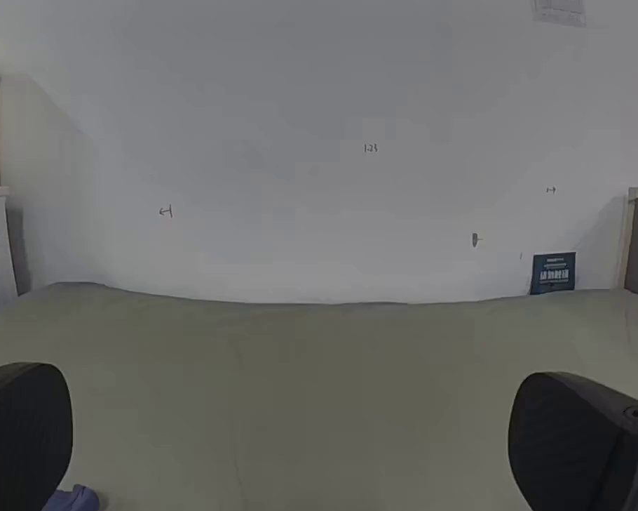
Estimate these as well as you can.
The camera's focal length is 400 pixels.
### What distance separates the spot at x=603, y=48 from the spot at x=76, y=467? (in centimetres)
around 175.3 cm

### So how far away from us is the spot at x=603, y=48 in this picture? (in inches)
around 39.6 in

